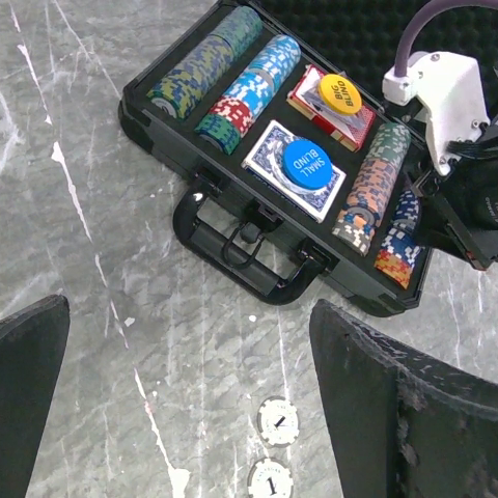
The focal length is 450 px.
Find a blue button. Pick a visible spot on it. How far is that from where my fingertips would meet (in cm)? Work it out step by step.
Where the fingertips would meet: pixel (186, 304), depth ≈ 14.9 cm
Blue button: pixel (305, 158), depth ≈ 40.3 cm
Ahead = object depth − fingertip depth = 40.3 − 14.9 = 25.4 cm
Right of the fingertips ≈ 9.6 cm
Down from the fingertips ≈ -10.2 cm
Total distance = √(ahead² + right² + down²) = √(25.4² + 9.6² + (-10.2)²) = 29.0 cm
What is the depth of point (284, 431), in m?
0.38
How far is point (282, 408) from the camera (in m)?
0.38
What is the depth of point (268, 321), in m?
0.41
